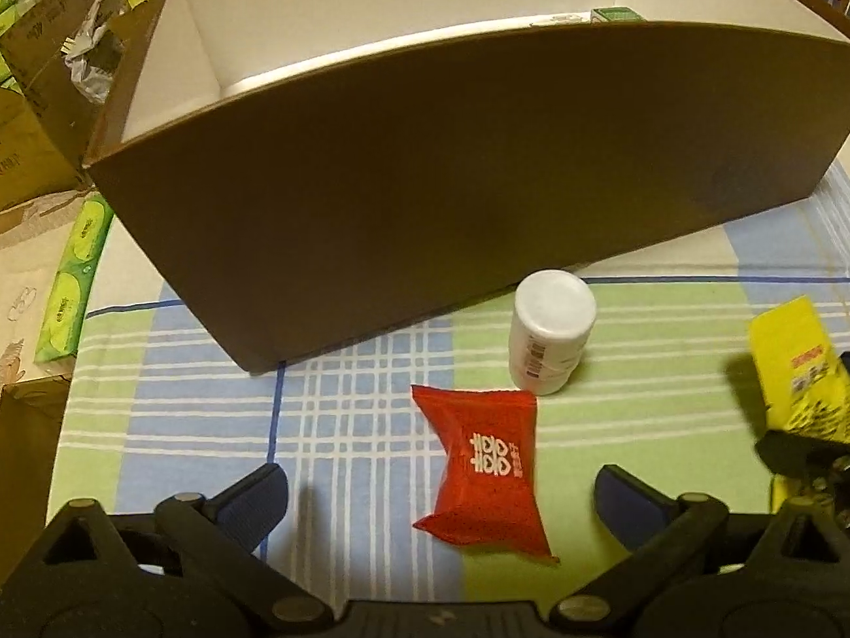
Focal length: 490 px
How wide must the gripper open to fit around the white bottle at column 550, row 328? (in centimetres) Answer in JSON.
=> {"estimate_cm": 2.6}
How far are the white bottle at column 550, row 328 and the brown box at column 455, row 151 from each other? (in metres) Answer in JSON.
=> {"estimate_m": 0.061}
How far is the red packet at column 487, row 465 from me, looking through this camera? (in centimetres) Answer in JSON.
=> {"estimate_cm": 15.0}
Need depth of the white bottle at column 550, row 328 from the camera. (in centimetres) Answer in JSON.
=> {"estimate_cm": 15.0}
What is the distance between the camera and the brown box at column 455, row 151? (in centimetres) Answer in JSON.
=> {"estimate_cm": 13.1}
